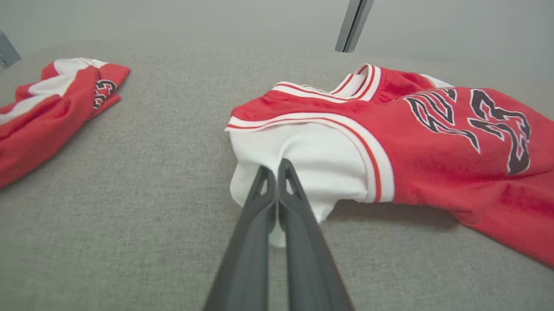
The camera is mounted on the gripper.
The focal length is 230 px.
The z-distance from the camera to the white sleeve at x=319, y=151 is 14.2 cm.
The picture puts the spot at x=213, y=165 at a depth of 19.5 cm.
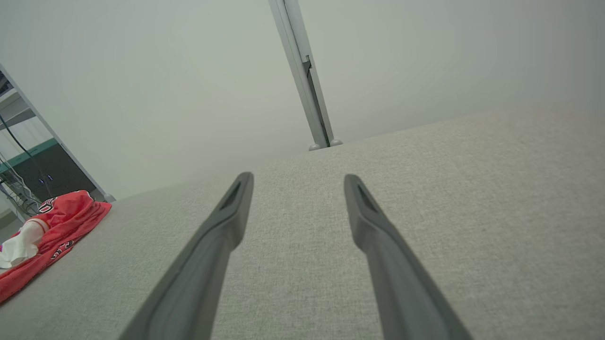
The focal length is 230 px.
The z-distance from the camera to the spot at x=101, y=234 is 42.2 cm.
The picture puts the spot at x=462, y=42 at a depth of 55.7 cm.
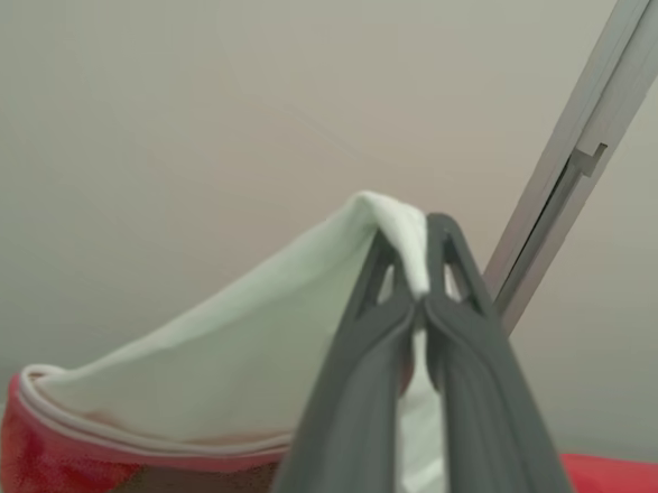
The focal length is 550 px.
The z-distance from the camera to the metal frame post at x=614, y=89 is 45.5 cm.
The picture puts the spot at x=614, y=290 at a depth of 56.1 cm.
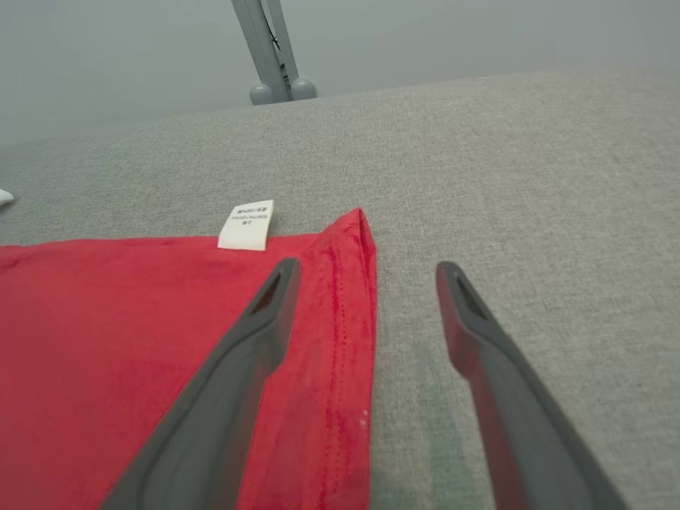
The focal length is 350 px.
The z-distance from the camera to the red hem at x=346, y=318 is 15.8 cm.
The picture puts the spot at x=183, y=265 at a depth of 18.9 cm.
